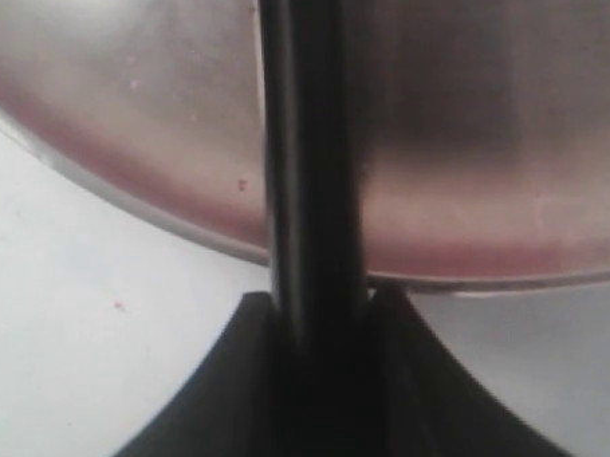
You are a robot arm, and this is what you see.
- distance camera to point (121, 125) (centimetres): 13.4
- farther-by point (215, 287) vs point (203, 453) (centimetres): 7.7
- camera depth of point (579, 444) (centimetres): 14.3
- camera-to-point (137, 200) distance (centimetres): 13.6
